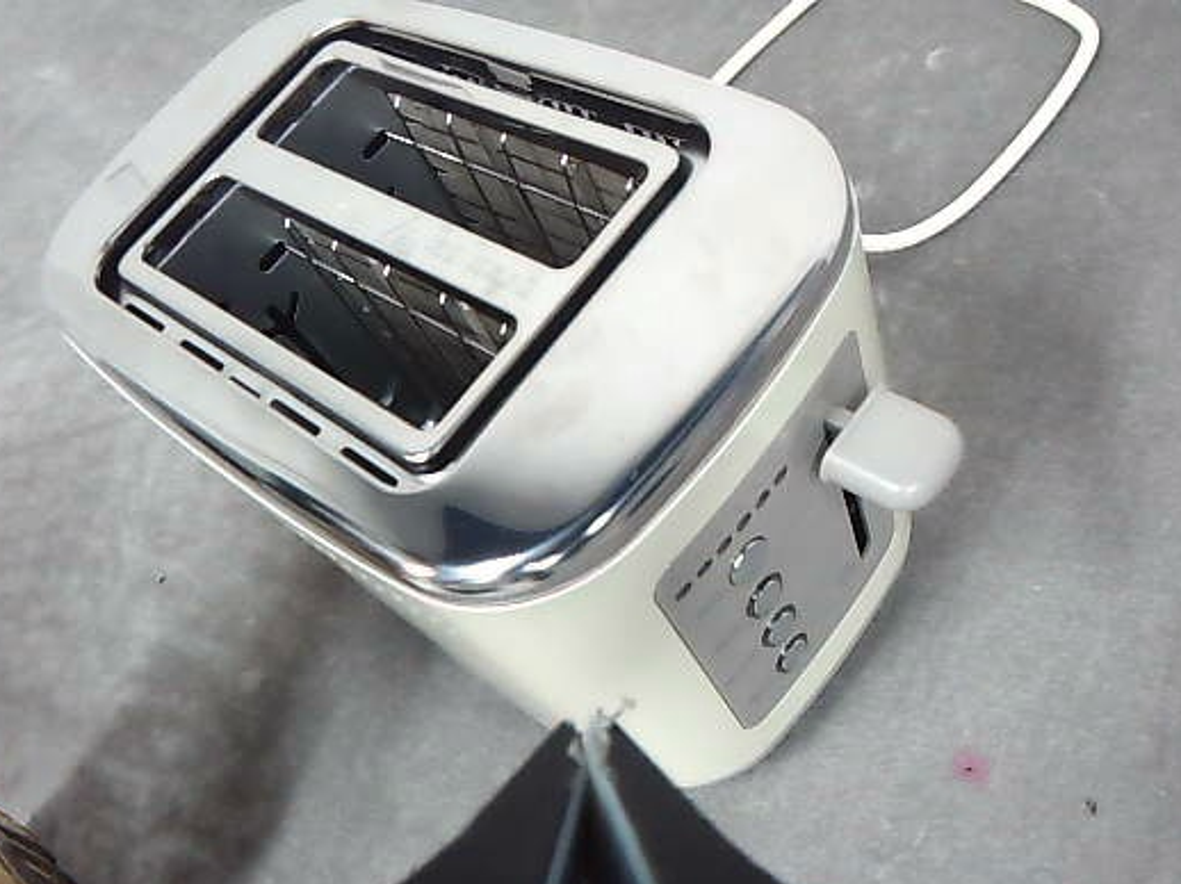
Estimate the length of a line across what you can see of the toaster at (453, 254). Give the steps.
Actual size ≈ 28.9 cm
Edges: (206, 67), (889, 584)
Apparent size = √((889 - 206)² + (584 - 67)²) = 857 px
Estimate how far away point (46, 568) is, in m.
0.535
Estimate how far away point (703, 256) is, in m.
0.239
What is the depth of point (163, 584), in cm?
50.3
